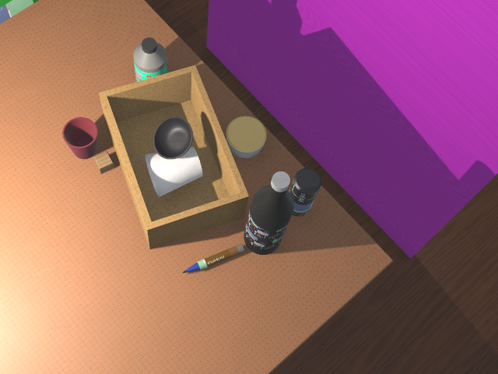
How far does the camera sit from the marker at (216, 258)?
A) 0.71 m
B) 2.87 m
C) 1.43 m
C

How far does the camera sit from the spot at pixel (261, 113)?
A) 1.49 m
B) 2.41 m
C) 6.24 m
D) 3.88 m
B

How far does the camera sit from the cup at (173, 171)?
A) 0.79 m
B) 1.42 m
B

